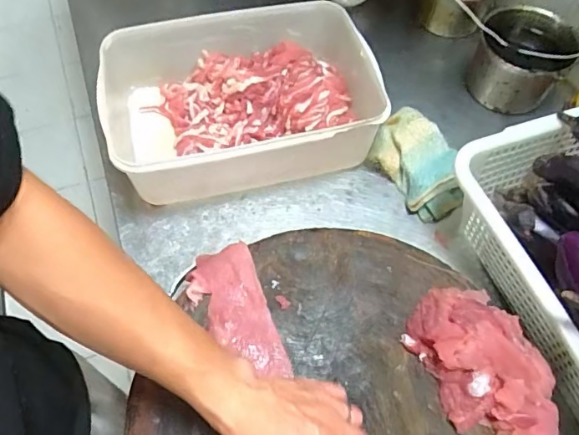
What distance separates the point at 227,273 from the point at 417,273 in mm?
222

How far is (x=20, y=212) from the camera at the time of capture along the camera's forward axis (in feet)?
1.051

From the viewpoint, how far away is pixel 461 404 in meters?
0.472

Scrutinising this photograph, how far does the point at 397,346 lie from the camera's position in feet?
1.682

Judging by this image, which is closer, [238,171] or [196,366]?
[196,366]

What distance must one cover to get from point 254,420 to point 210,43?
585 millimetres

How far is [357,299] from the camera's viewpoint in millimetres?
539

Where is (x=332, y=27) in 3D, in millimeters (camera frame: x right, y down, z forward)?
(65, -289, 725)

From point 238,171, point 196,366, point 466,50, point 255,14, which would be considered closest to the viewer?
point 196,366

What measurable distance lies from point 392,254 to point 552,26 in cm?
53.9

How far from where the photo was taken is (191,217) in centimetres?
69.1

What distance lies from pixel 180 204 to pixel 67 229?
13.81 inches

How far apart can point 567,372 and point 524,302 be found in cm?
8.8

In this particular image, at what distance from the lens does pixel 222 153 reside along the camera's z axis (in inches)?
23.54

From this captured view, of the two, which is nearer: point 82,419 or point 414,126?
point 82,419

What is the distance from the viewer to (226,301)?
1.707 ft

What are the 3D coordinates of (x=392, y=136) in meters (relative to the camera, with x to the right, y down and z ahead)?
(0.158, -0.124, 0.732)

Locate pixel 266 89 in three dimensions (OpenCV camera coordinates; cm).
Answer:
(-3.5, -19.8, 73.6)

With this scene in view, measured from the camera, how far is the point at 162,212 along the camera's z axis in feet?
2.271

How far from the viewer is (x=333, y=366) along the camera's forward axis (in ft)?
1.640

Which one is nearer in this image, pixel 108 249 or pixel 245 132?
pixel 108 249

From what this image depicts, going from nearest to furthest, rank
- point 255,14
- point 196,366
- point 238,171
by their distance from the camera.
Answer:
point 196,366 < point 238,171 < point 255,14
